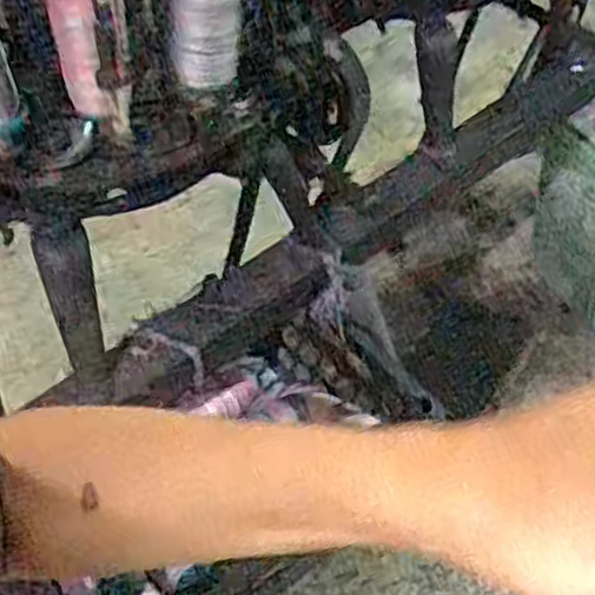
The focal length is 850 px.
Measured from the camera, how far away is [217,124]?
73.5cm

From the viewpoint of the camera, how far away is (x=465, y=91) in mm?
2054

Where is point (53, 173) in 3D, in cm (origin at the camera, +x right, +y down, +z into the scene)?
(-19.9, -10.0, 69.9)

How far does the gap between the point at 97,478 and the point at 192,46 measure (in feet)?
1.468

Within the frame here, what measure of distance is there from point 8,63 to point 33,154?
3.40 inches

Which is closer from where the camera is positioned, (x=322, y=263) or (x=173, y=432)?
(x=173, y=432)

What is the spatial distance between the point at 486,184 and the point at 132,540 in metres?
1.586

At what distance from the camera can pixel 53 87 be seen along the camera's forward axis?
66.0 cm

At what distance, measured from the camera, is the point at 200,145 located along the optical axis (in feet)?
2.411

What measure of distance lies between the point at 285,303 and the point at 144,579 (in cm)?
29.4

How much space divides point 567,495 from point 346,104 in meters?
0.692

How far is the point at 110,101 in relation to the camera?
67.3 centimetres

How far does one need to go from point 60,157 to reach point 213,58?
14.7 centimetres

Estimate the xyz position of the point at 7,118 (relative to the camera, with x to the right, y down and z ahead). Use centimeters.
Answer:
(-22.5, -13.9, 66.7)

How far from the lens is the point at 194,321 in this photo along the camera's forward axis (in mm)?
840

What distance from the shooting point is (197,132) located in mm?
735

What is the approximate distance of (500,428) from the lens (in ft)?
0.765

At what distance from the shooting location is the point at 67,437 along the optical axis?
1.077 feet

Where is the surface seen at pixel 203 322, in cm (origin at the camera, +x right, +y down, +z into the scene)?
(-9.4, 2.5, 84.6)

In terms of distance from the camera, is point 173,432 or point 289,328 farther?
point 289,328
